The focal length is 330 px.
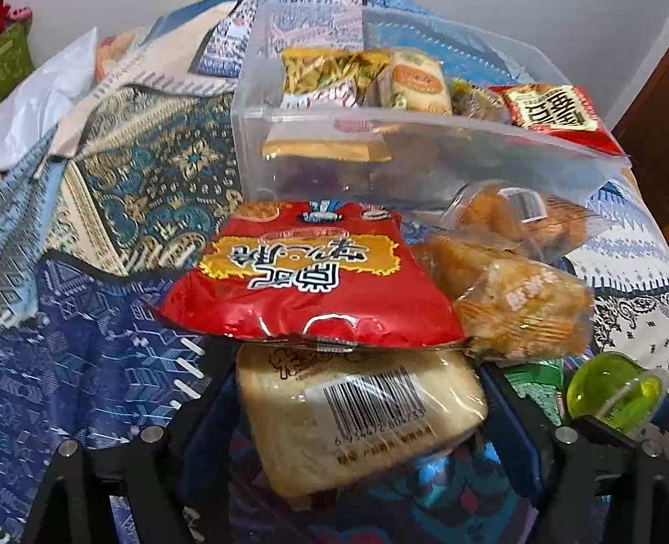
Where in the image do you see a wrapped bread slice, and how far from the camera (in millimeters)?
(361, 415), 90 millimeters

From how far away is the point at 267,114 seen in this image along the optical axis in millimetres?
120

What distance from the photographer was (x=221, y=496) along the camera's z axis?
0.10 metres

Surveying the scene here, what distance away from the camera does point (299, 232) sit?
12.3 cm

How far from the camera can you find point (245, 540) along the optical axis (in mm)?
88

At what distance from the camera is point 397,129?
0.14m

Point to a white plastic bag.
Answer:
[33,107]

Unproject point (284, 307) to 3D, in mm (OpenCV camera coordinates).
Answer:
(-13, 9, 87)

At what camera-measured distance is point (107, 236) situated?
0.17m

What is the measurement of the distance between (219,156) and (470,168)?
158 millimetres

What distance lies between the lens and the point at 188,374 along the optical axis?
128 millimetres

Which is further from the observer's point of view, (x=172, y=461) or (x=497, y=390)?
(x=497, y=390)

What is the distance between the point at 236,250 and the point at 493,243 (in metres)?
0.10

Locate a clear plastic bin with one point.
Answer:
(415, 166)

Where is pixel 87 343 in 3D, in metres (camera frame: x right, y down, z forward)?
(-0.125, 0.035, 0.130)

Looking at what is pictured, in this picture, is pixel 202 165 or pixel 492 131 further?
pixel 202 165

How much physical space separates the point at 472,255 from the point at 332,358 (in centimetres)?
5.6

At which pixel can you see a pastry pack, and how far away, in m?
(523, 215), 0.130 m

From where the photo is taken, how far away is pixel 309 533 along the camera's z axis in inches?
3.64

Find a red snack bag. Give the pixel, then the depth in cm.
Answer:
(308, 285), 9.3 cm

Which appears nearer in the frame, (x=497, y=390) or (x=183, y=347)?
(x=497, y=390)

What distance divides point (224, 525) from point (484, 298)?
0.12 m
